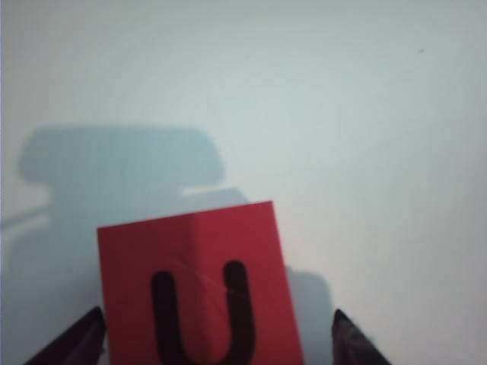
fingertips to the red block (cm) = 1
